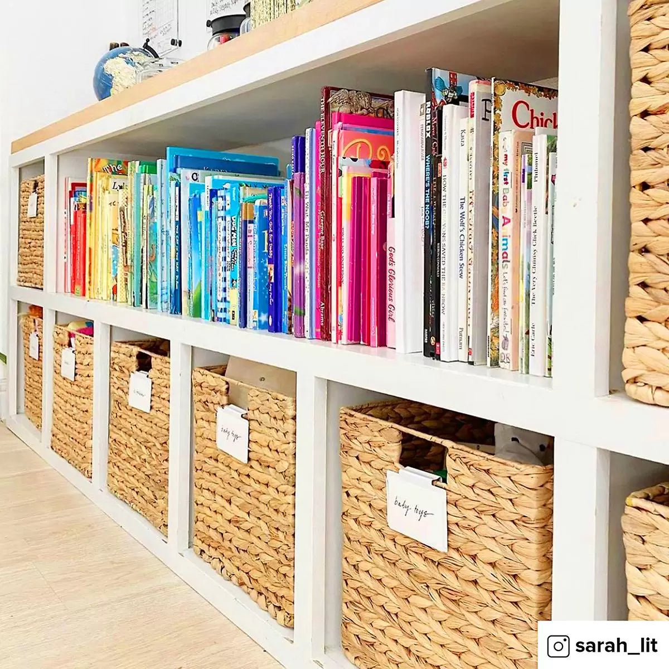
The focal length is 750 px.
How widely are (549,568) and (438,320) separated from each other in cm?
30

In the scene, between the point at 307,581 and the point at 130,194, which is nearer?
the point at 307,581

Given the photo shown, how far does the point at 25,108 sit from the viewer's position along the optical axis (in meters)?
2.49

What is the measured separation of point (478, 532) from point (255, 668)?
45 centimetres

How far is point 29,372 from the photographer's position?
2.29 metres

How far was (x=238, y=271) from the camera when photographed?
4.12 feet

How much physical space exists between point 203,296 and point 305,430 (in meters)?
0.46

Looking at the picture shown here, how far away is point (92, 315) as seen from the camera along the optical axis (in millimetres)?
1700

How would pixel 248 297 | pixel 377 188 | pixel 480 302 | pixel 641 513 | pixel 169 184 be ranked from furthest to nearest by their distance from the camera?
1. pixel 169 184
2. pixel 248 297
3. pixel 377 188
4. pixel 480 302
5. pixel 641 513

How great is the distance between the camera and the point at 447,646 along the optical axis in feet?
2.68

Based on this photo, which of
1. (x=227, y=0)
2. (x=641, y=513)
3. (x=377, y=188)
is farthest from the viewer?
(x=227, y=0)

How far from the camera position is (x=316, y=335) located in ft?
3.52

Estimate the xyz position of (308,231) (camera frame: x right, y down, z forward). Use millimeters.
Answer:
(-38, -148, 1081)

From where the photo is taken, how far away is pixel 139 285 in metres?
1.62

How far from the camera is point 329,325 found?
1.05 metres

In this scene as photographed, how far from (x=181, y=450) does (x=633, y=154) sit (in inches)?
37.3

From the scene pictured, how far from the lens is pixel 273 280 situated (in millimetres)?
1205

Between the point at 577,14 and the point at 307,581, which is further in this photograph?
the point at 307,581

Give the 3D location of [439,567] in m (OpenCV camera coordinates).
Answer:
(0.11, 0.25, 0.82)

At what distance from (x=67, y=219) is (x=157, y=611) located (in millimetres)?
1178

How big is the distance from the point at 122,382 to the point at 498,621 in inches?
41.1

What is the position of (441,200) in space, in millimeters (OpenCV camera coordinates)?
(121, -152, 857)
